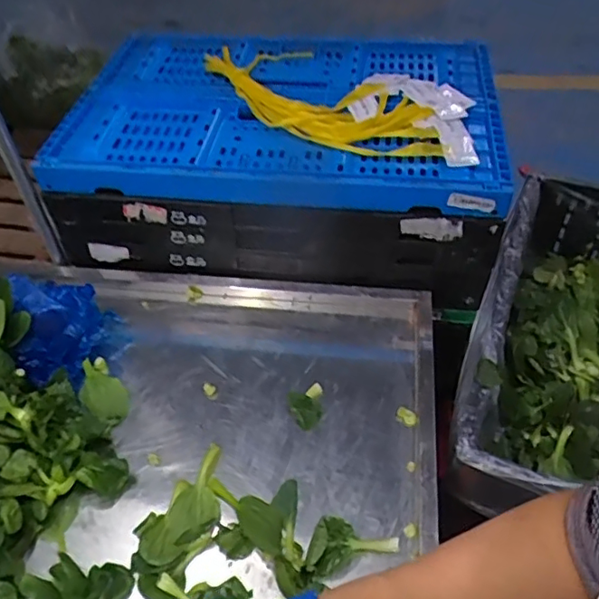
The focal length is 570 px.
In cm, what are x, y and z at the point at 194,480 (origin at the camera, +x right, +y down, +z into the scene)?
(-11.5, 19.7, 61.7)

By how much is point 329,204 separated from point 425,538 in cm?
37.3

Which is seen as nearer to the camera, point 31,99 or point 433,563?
point 433,563

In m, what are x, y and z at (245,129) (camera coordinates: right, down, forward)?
(-0.070, -0.219, 0.731)

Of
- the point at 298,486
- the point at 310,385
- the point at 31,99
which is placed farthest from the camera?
the point at 31,99

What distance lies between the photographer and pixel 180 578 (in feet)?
1.810

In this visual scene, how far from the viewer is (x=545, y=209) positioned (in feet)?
3.039

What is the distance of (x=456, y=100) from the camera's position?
27.31 inches

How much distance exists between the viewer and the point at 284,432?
643 mm

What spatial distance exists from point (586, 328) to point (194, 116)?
588 mm

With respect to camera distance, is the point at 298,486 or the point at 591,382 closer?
the point at 298,486

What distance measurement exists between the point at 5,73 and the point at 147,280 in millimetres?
1558

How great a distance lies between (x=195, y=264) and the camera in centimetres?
76.9

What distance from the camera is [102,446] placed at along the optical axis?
0.628 metres

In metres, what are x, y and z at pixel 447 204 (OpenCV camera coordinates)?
(0.168, -0.107, 0.642)

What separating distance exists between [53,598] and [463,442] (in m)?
0.434

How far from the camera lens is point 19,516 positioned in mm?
554

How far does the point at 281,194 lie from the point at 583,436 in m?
0.488

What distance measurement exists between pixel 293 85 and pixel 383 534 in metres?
0.575

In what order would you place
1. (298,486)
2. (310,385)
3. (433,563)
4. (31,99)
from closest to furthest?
1. (433,563)
2. (298,486)
3. (310,385)
4. (31,99)

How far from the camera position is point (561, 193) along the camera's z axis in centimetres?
88.9

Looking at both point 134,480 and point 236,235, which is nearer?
point 134,480

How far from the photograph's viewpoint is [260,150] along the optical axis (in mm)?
703
